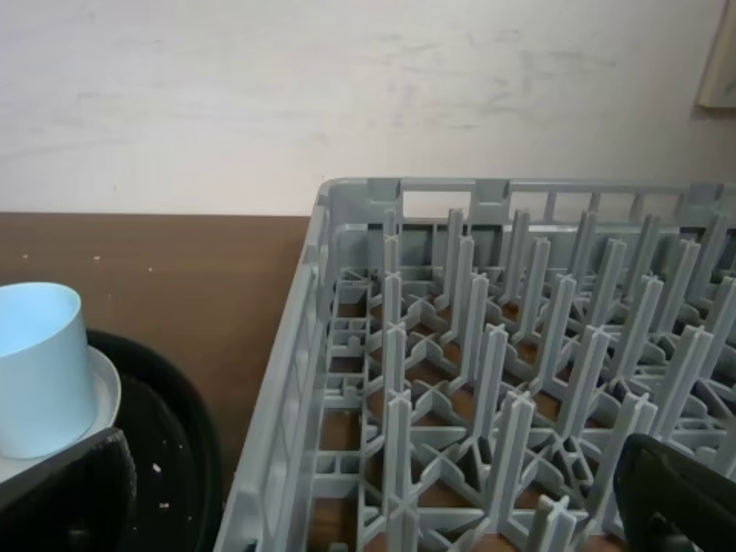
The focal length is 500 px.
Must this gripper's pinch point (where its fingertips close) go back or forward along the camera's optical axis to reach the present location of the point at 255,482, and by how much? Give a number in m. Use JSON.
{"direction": "forward", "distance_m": 0.077}

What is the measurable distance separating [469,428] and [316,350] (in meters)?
0.10

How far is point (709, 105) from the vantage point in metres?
0.54

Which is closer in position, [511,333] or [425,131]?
[511,333]

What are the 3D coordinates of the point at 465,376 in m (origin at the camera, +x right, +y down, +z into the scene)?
(0.067, 0.069, 0.342)

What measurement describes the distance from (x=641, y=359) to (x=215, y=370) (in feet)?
1.05

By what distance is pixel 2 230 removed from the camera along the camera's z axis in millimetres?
595

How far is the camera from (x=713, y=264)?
430mm

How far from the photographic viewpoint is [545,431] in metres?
0.30

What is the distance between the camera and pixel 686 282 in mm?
391

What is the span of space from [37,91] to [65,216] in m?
0.15

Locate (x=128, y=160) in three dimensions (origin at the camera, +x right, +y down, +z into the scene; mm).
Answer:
(-295, -142, 607)

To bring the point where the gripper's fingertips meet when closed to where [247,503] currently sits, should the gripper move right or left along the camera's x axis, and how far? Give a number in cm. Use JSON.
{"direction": "left", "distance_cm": 4.1}

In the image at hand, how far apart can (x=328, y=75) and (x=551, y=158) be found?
0.28 m

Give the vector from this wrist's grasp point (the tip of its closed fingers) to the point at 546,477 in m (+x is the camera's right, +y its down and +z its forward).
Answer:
(0.097, 0.075, 0.175)

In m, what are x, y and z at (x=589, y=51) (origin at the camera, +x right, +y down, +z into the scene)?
(0.236, -0.240, 0.528)

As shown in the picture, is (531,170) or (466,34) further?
(531,170)

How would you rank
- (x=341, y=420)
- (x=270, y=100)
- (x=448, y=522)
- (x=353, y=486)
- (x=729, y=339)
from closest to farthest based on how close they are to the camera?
(x=448, y=522)
(x=353, y=486)
(x=341, y=420)
(x=729, y=339)
(x=270, y=100)

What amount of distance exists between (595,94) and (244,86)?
15.46 inches

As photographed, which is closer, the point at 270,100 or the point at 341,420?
the point at 341,420

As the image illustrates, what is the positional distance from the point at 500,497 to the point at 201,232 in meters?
0.46

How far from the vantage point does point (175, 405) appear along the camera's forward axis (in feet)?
1.06

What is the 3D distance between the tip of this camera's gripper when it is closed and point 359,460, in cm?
20.3

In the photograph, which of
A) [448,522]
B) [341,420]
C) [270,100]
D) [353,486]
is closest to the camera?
[448,522]

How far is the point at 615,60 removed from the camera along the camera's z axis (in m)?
0.53

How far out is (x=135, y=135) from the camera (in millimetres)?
592

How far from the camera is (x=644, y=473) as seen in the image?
0.09 meters
